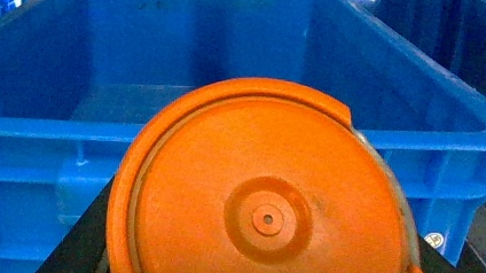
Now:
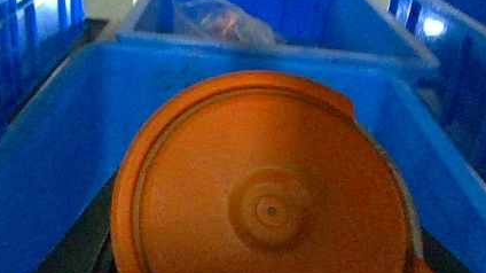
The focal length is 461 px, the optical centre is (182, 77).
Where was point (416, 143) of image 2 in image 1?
[333, 12]
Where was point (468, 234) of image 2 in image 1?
[360, 42]
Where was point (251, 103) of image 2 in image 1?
moved
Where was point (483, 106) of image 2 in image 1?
[404, 17]
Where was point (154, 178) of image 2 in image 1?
moved
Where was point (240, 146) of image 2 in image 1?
moved
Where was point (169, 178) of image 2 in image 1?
moved
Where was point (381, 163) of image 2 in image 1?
on the gripper
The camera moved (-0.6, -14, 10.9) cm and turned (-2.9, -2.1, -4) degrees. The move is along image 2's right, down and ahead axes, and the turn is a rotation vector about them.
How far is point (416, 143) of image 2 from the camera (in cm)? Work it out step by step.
In image 1: (333, 12)
Lens distortion: small
Corrected for the turn = (333, 12) rotated by (2.9, 2.1, 4) degrees = (358, -1)
Parallax in y = -1 - 143 = -144 px
Pixels from centre = -1 - 77 = -78 px
Depth = (focal length * move down - pixels from centre * move ahead) / parallax = (461 * (-14) - (-78) * 10.9) / (-144) = (-6454 - (-850.2)) / (-144) = -5603.8 / (-144) = 38.9 cm
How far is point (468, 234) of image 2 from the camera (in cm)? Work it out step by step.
In image 1: (360, 42)
Lens distortion: small
Corrected for the turn = (360, 42) rotated by (2.9, 2.1, 4) degrees = (383, 31)
Parallax in y = 31 - 234 = -203 px
Pixels from centre = 31 - 77 = -46 px
Depth = (focal length * move down - pixels from centre * move ahead) / parallax = (461 * (-14) - (-46) * 10.9) / (-203) = (-6454 - (-501.4)) / (-203) = -5952.6 / (-203) = 29.3 cm
